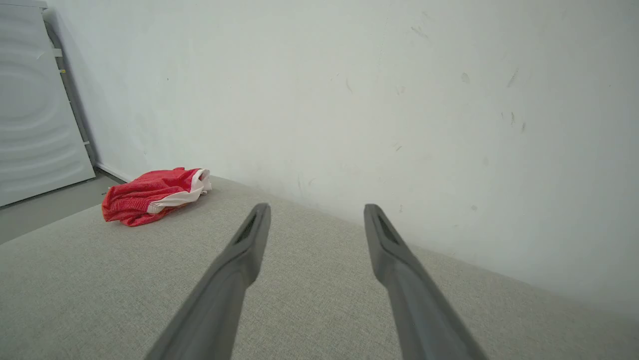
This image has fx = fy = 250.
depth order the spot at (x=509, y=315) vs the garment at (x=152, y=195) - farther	the garment at (x=152, y=195)
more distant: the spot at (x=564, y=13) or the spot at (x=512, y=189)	the spot at (x=512, y=189)
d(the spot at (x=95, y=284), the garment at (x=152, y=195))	160 millimetres
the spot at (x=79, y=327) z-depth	240 millimetres
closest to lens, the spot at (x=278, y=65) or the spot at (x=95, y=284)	the spot at (x=95, y=284)
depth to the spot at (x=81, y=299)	269 millimetres
